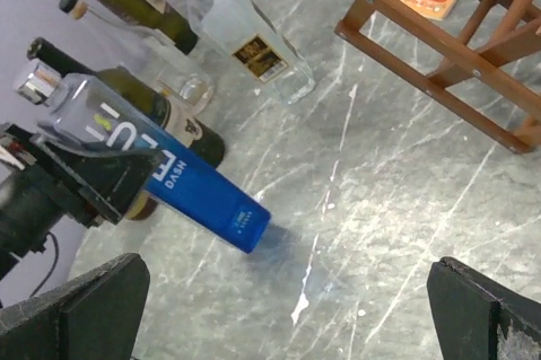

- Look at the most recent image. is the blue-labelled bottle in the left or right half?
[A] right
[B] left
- [B] left
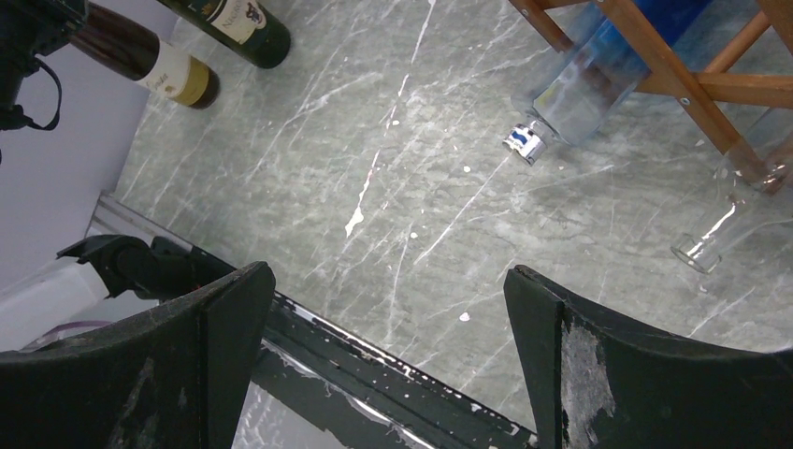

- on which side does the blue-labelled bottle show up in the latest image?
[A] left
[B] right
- [B] right
